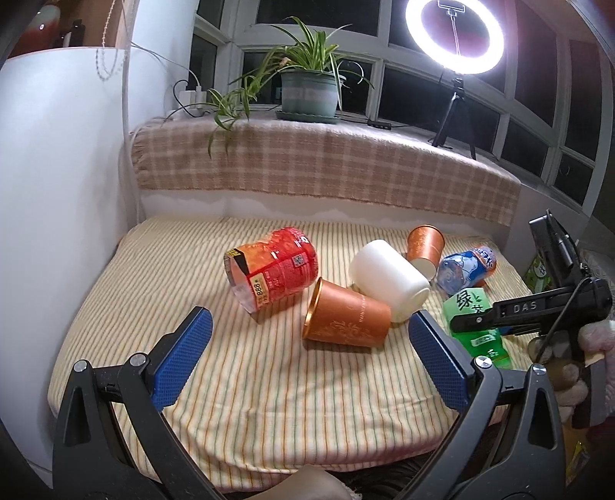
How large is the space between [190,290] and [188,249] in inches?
3.93

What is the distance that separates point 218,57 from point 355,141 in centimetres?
94.2

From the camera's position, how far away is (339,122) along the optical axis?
517 millimetres

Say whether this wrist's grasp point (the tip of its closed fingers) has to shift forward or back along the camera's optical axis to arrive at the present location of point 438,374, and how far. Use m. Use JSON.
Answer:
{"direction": "back", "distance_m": 0.059}

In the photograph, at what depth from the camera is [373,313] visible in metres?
0.232

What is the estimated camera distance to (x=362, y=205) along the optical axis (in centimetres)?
47.0

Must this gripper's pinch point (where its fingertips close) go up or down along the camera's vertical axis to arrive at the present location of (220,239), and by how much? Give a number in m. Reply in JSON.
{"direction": "up", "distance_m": 0.044}

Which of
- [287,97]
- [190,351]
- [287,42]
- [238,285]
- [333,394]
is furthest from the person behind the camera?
[287,42]

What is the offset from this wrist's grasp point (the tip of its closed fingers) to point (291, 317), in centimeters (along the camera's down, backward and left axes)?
(5.7, -15.5, 2.0)

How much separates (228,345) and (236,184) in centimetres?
31.0

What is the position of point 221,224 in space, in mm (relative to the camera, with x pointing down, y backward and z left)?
(-40, -452, 175)

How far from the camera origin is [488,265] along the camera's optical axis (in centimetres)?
33.2

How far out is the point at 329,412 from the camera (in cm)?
18.6

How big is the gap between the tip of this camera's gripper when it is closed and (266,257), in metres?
0.140

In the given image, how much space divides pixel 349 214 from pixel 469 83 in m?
1.247

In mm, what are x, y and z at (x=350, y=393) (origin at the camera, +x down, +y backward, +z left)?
(153, -206, -43)

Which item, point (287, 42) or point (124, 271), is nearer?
point (124, 271)

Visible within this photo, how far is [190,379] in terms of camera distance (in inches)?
7.72

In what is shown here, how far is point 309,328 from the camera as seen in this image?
22.3 cm

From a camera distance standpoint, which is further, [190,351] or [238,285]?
[238,285]

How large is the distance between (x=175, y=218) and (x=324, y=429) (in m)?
0.475

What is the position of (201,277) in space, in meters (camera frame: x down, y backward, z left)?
(0.049, -0.324, 0.158)

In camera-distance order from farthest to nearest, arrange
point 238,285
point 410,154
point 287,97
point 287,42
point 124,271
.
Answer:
point 287,42 → point 287,97 → point 410,154 → point 124,271 → point 238,285

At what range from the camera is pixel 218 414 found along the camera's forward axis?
171 millimetres

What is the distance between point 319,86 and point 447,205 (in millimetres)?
383

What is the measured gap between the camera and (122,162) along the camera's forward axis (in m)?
0.373
